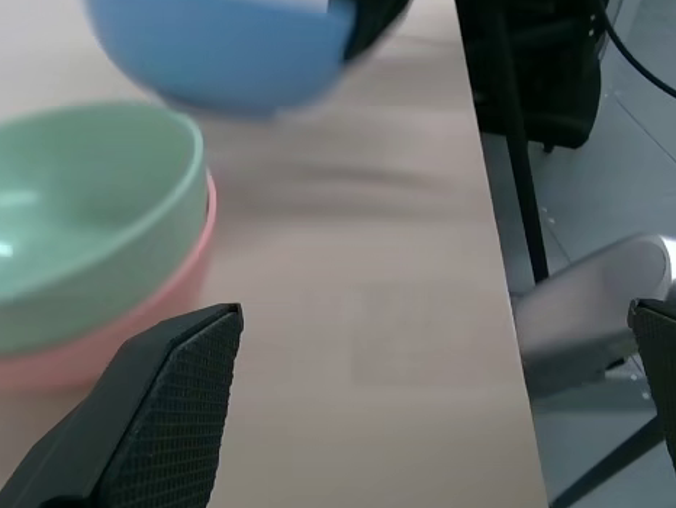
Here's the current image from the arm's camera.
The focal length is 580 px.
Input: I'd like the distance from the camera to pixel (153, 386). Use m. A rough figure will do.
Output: Approx. 0.07 m
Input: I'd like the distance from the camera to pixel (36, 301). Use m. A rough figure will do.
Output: Approx. 0.18 m
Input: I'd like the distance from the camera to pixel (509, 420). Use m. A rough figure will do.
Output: Approx. 0.22 m
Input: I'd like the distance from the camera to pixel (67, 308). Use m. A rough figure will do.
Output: Approx. 0.19 m
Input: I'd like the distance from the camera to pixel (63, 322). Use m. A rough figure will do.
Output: Approx. 0.19 m
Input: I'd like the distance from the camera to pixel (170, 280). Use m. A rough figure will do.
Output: Approx. 0.21 m
